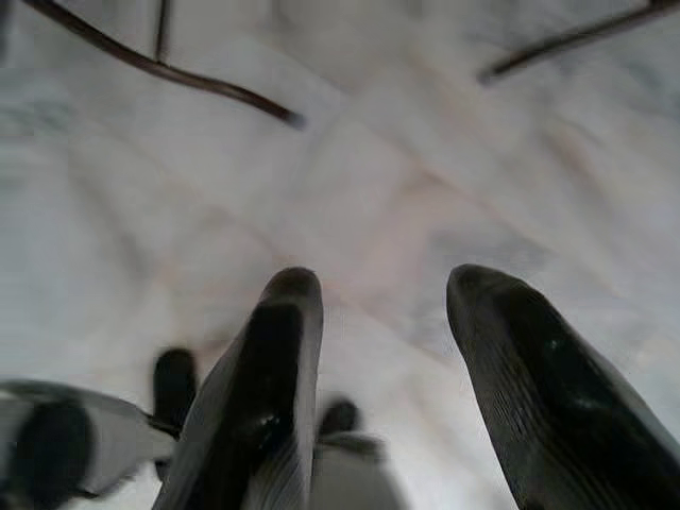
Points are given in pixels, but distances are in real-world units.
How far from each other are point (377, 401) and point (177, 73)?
1.920 feet

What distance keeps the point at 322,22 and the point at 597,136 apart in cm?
55.4

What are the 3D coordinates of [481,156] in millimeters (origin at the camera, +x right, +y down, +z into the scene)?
(252, -171, 765)

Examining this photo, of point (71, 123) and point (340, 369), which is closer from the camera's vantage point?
point (340, 369)

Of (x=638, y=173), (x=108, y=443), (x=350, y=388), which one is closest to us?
(x=108, y=443)

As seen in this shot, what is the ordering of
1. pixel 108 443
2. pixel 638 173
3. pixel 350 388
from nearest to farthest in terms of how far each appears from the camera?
pixel 108 443
pixel 350 388
pixel 638 173

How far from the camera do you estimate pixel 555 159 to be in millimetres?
767

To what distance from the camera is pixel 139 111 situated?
800 mm

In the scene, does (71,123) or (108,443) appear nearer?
(108,443)

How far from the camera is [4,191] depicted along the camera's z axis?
79.1cm

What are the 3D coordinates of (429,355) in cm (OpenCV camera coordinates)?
(13.7, 15.9, 66.1)

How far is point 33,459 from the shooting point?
278 millimetres

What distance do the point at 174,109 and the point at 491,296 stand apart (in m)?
0.839

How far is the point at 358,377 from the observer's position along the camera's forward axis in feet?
2.168

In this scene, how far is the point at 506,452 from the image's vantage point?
76 mm

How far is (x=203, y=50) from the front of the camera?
0.813 metres

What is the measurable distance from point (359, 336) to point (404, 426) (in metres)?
0.148

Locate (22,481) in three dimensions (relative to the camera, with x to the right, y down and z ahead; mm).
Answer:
(-200, 144, 271)

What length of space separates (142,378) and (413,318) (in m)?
0.436

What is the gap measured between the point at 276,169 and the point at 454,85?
362 millimetres

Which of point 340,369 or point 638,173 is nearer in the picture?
point 340,369

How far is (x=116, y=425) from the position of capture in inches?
13.98

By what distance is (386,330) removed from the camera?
67.4cm
